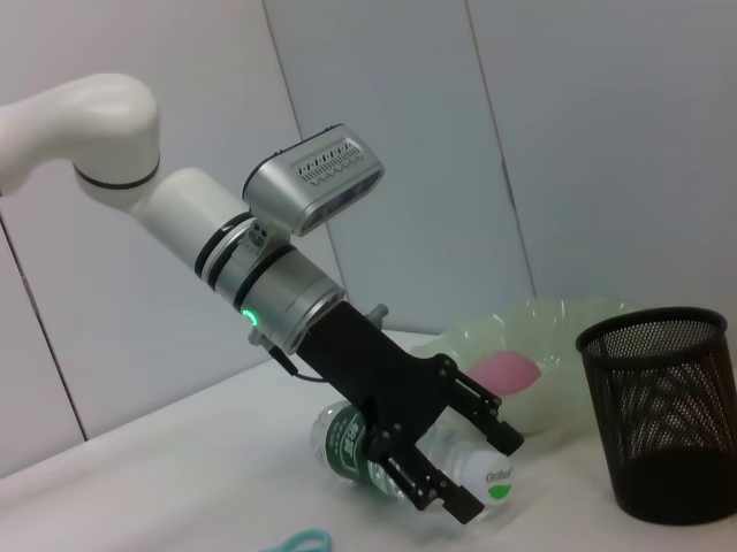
The 3D distance between the white cap near [489, 474] and the pale green fruit plate near [553, 322] comes to 26.9 centimeters.
The spot at pixel [310, 243] lies at roughly 102.8 centimeters from the camera.
In the comparison between the white cap near [489, 474] and the pink peach near [507, 370], the closer to the camera is the white cap.
A straight line from the pink peach near [507, 370] to the spot at pixel [713, 397] would be 18.6 centimeters long.
Measured from the camera, the pale green fruit plate near [553, 322] is 67.7 centimeters away.
The z-distance from the camera to the spot at pixel [333, 151] is 41.4 centimeters.
Along the camera's viewing axis, the spot at pixel [713, 397] is 37.8 centimeters out.
The estimated distance from the spot at pixel [310, 243] to the spot at pixel [622, 490] is 68.0 centimeters.
